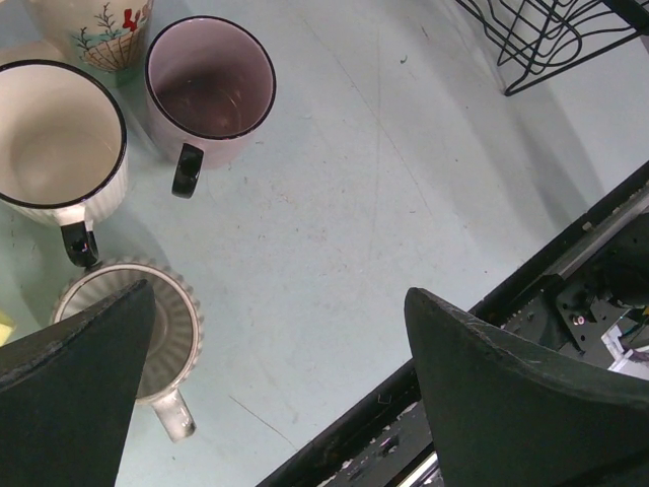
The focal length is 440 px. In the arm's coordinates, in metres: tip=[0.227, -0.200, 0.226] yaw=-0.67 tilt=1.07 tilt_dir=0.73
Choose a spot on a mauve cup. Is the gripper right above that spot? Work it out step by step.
Mauve cup: at (209, 68)
Spot straight below the gripper: (199, 309)
Gap right in the image ≈ -0.002 m
Gap up in the image ≈ 0.188 m
Image right, in the arm's axes = (cos(yaw), sin(yaw)) = (cos(-0.67), sin(-0.67)) = (0.784, -0.621)
Image up, in the arm's axes = (-sin(yaw), cos(yaw)) = (0.621, 0.784)
Move = gap right * image right + gap up * image up = -0.002 * (0.784, -0.621) + 0.188 * (0.621, 0.784) = (0.115, 0.149) m
New position = tip + move = (0.227, -0.200) + (0.115, 0.149) = (0.342, -0.051) m
Distance to move = sqrt(0.115^2 + 0.149^2) = 0.188 m
Lined up (within 0.02 m)? 0.188 >= 0.02, so no
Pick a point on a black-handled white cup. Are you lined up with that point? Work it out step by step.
Black-handled white cup: at (39, 131)
Spot straight below the gripper: (199, 309)
Gap right in the image ≈ -0.121 m
Gap up in the image ≈ 0.126 m
Image right, in the arm's axes = (cos(yaw), sin(yaw)) = (cos(-0.67), sin(-0.67)) = (0.784, -0.621)
Image up, in the arm's axes = (-sin(yaw), cos(yaw)) = (0.621, 0.784)
Move = gap right * image right + gap up * image up = -0.121 * (0.784, -0.621) + 0.126 * (0.621, 0.784) = (-0.017, 0.174) m
New position = tip + move = (0.227, -0.200) + (-0.017, 0.174) = (0.210, -0.026) m
Distance to move = sqrt((-0.017)^2 + 0.174^2) = 0.175 m
Lined up (within 0.02 m)? 0.175 >= 0.02, so no
